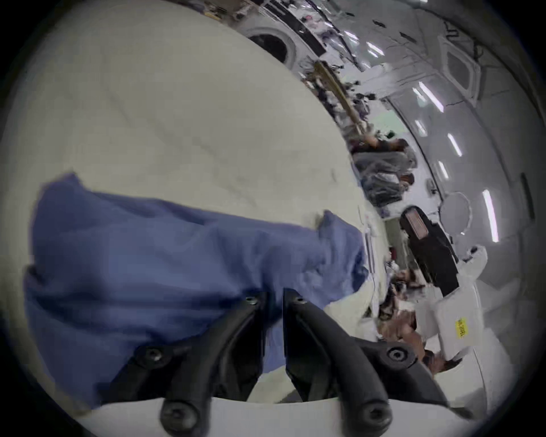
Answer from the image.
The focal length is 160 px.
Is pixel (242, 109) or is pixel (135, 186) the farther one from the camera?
Pixel (242, 109)
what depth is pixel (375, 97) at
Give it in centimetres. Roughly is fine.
Around 276 cm
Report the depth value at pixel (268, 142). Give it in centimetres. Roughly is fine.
Around 23 cm
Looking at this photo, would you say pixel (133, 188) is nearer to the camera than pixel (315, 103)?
Yes
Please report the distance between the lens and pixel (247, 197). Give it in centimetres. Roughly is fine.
Around 17 cm
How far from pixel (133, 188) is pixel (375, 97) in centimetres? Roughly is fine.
Around 486 cm
